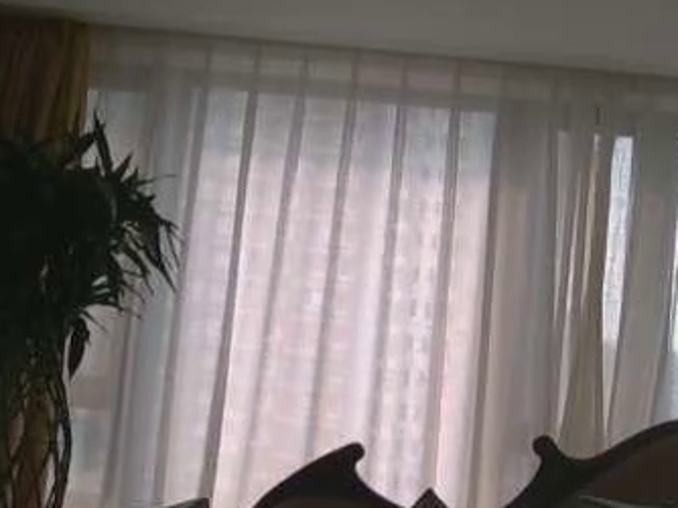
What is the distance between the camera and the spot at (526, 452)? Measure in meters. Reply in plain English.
That's 2.81 m.

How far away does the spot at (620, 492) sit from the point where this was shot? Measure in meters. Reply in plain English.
Roughly 2.18 m.

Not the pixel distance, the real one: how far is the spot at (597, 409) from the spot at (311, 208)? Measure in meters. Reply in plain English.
Just about 1.29 m.

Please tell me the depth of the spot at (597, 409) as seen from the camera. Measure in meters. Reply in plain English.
2.85 m from the camera.

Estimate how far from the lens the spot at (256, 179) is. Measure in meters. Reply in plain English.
Roughly 3.08 m from the viewpoint.

